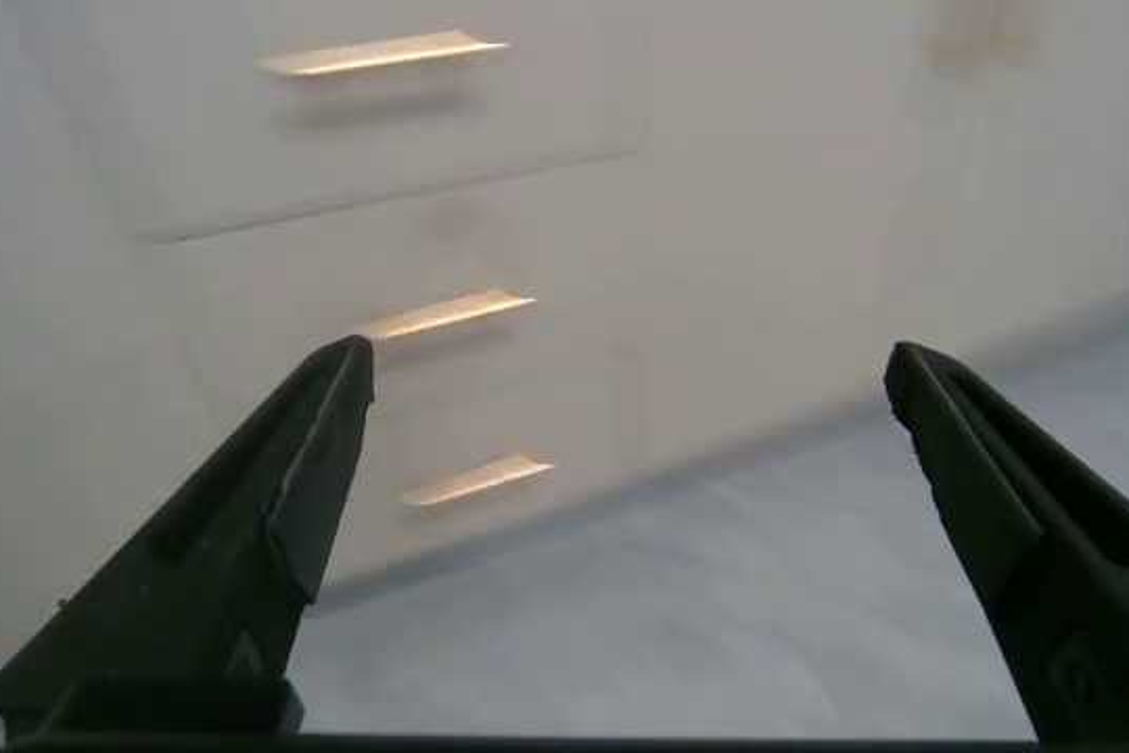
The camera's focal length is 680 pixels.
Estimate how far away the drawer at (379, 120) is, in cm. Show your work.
True size ≈ 42.4 cm
Edges: (70, 120), (638, 120)
Apparent size = 638 - 70 = 568 px
Depth = focal length * true size / apparent size = 680 * 42.4 / 568 = 50.8 cm
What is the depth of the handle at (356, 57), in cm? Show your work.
True size ≈ 15.5 cm
Edges: (269, 70), (482, 39)
Apparent size = sqrt((482 - 269)^2 + (70 - 39)^2) = 215 px
Depth = focal length * true size / apparent size = 680 * 15.5 / 215 = 49.0 cm
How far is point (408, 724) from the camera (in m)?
0.747
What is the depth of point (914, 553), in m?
0.904
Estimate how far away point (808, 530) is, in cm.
93.3
